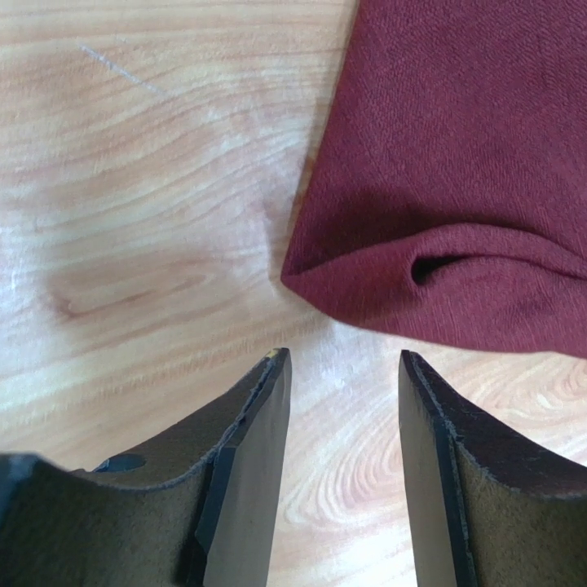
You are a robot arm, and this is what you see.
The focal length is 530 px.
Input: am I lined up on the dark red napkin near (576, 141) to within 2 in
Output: No
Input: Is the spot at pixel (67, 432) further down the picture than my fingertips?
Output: Yes
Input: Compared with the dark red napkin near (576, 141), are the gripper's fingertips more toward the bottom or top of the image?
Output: Bottom
